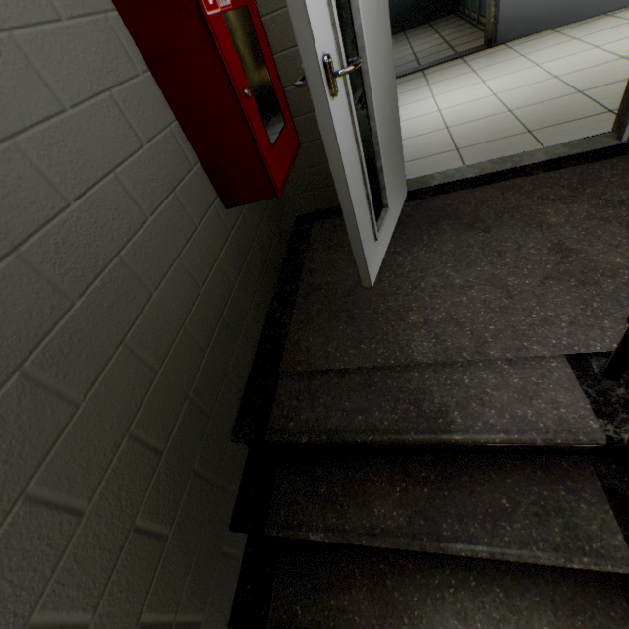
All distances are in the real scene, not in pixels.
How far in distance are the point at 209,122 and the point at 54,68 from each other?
0.53 metres

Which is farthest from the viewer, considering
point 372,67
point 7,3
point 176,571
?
point 372,67

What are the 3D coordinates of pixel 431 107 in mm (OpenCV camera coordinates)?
(1235, -2175, 3307)

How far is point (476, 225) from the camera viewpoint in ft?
6.01

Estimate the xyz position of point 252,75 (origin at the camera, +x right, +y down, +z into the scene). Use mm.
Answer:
(-265, -1018, 1338)

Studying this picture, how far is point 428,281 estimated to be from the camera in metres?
1.65

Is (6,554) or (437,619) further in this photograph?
(437,619)

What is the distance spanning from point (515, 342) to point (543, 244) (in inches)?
25.7

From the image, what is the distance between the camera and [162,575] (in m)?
0.97

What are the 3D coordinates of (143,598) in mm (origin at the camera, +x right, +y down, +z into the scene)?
(-487, 809, 897)

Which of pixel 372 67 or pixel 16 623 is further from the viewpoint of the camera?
pixel 372 67

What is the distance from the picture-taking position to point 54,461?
723mm

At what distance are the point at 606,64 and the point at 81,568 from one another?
15.2ft

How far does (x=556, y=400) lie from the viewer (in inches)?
42.9

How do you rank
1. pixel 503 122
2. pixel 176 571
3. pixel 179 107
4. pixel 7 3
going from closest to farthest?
pixel 7 3
pixel 176 571
pixel 179 107
pixel 503 122

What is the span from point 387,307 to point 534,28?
4.64 meters

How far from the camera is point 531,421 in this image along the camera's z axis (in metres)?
1.07

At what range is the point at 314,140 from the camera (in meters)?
2.14

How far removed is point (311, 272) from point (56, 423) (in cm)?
149

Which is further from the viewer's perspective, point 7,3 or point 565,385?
point 565,385

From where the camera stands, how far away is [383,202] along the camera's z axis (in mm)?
1822

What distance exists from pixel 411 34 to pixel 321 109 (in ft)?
24.3

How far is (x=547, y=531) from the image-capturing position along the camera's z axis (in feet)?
3.29
